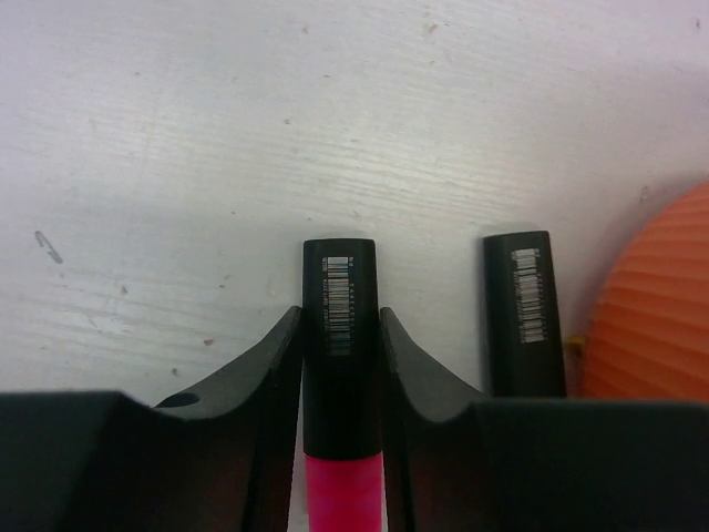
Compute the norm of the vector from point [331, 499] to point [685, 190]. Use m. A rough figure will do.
Approx. 0.17 m.
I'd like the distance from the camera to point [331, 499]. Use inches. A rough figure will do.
Approx. 6 in.
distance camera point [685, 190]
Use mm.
Approx. 164 mm.
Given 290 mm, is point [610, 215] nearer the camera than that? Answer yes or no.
Yes.
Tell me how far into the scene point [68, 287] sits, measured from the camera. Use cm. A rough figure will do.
Approx. 14 cm.
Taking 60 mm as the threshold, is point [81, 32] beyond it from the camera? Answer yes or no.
Yes.
